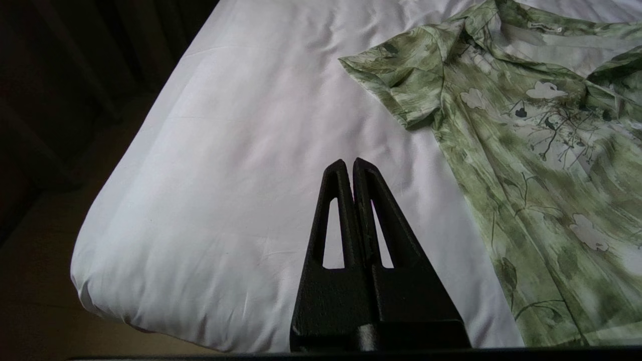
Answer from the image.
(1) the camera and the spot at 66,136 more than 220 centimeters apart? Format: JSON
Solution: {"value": false}
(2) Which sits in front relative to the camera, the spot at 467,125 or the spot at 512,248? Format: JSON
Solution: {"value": "spot at 512,248"}
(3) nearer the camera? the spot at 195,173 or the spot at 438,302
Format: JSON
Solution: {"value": "spot at 438,302"}
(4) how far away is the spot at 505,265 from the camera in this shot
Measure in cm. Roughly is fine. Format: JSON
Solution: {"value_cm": 31}
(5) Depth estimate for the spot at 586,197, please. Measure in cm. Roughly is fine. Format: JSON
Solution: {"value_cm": 36}
